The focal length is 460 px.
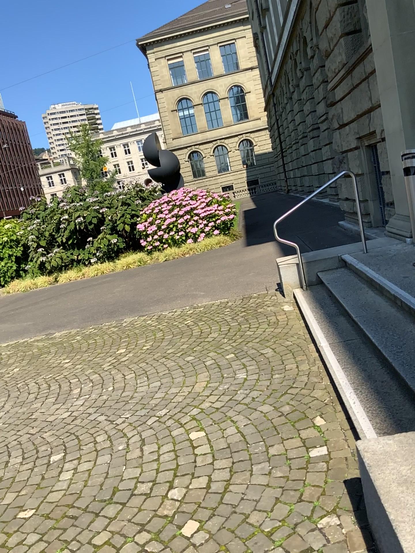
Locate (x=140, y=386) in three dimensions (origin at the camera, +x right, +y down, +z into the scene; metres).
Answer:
(-0.56, 0.99, 3.92)

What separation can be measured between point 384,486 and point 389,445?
24 centimetres

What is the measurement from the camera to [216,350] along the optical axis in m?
4.48

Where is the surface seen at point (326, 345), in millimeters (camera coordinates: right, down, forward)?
(991, 622, 3811)

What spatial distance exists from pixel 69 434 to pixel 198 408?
943 mm

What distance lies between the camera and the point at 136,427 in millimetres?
3223

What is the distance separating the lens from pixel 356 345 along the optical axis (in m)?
3.57

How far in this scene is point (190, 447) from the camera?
2.85m

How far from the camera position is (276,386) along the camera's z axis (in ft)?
11.2

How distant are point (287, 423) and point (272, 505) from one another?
0.75 meters

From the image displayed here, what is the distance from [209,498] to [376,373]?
1397mm

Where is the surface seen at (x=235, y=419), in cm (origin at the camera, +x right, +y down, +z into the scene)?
(19, 99, 308)

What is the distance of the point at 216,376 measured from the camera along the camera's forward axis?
12.7 ft

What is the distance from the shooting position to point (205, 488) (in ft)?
7.91

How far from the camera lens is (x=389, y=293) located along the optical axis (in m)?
4.00

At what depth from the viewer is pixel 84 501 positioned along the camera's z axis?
8.27 feet
